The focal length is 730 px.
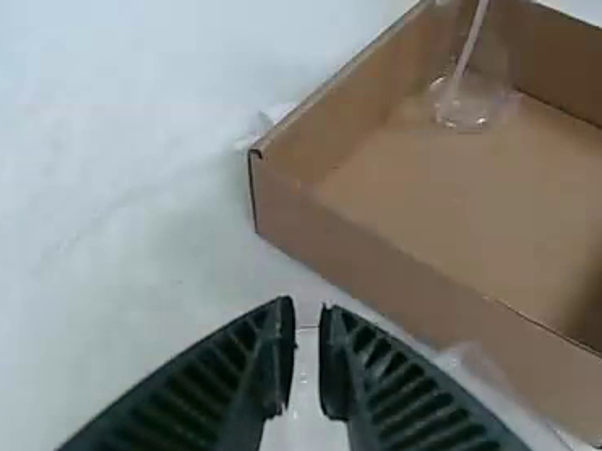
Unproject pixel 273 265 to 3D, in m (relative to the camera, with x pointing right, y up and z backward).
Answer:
(-0.012, -0.017, -0.319)

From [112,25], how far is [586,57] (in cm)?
25.3

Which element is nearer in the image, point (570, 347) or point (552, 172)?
point (570, 347)

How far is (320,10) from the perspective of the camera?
16.54 inches

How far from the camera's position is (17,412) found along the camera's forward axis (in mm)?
278

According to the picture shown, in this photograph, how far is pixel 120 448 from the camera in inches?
3.78

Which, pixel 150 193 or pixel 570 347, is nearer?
pixel 570 347

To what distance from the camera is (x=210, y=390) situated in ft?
0.362

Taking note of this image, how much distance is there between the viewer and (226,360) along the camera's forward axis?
11.7 centimetres

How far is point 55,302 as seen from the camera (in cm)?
30.5

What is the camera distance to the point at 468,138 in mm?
381

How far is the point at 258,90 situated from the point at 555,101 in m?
0.161

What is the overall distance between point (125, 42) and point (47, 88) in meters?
0.049

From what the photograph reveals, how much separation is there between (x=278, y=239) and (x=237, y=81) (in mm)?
107

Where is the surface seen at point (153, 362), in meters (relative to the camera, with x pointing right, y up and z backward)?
(-0.057, -0.053, -0.290)

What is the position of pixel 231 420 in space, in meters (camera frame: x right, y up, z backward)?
(-0.010, -0.027, -0.104)

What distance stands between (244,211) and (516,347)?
137mm

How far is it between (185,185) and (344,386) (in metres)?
0.235

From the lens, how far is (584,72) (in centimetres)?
36.7

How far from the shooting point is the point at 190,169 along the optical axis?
0.349 meters
